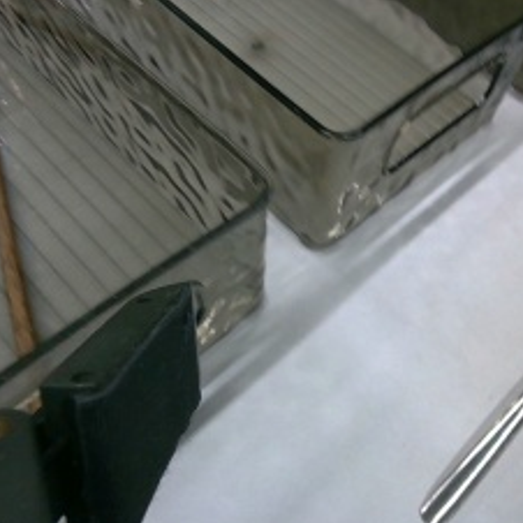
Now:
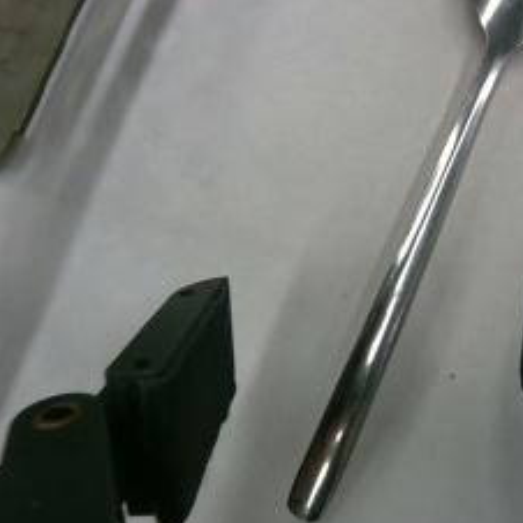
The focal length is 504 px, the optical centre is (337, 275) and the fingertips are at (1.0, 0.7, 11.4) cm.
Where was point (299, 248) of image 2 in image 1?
[471, 360]
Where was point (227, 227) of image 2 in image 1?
[433, 332]
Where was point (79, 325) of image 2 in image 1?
[327, 346]
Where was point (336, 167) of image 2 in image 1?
[503, 327]
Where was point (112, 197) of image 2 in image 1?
[374, 289]
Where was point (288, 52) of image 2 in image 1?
[492, 260]
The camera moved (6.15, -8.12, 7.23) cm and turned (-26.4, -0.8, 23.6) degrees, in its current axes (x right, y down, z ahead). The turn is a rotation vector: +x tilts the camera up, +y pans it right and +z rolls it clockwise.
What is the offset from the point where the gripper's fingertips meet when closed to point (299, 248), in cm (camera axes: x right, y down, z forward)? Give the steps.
Match in image 1: (471, 360)
Lens distortion: small
Corrected for the turn = (471, 360) rotated by (26.4, 0.8, -23.6) degrees = (461, 61)
Disparity in y = 61 - 248 = -187 px
Pixels from centre = 61 - 275 = -214 px
Depth = (focal length × move down - pixels from centre × move ahead) / disparity = (504 × (-8.12) - (-214) × 7.23) / (-187) = (-4092.48 - (-1547.22)) / (-187) = -2545.26 / (-187) = 13.6 cm
Right of the camera = (x - centre x) × depth / focal length = (299 - 337) × 13.6 / 504 = -1.0 cm
Down from the camera = (y - centre y) × depth / focal length = (248 - 275) × 13.6 / 504 = -0.7 cm
Offset = (right, down, depth) - fingertips = (-1.0, -0.7, 13.6) - (1.0, 0.7, 11.4) = (-2.0, -1.4, 2.2) cm
Would the fingertips close on that exact spot? no
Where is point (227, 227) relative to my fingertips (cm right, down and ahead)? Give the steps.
Match in image 1: (433, 332)
Lens distortion: small
Corrected for the turn = (433, 332) rotated by (26.4, 0.8, -23.6) degrees = (413, 49)
Disparity in x = 413 - 227 = 186 px
Pixels from centre = 413 - 337 = 76 px
Depth = (focal length × move right - pixels from centre × move ahead) / disparity = (504 × 6.15 - 76 × 7.23) / 186 = (3099.6 - 549.48) / 186 = 2550.12 / 186 = 13.7 cm
Right of the camera = (x - centre x) × depth / focal length = (227 - 337) × 13.7 / 504 = -3.0 cm
Down from the camera = (y - centre y) × depth / focal length = (227 - 275) × 13.7 / 504 = -1.3 cm
Offset = (right, down, depth) - fingertips = (-3.0, -1.3, 13.7) - (1.0, 0.7, 11.4) = (-4.0, -2.0, 2.3) cm
Would the fingertips close on that exact spot? no
